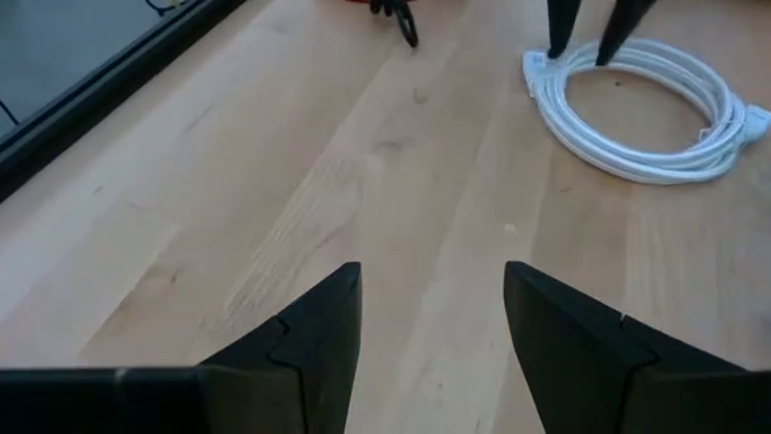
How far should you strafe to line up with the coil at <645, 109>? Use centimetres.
17.2 right
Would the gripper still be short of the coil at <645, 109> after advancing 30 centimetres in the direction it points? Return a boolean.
false
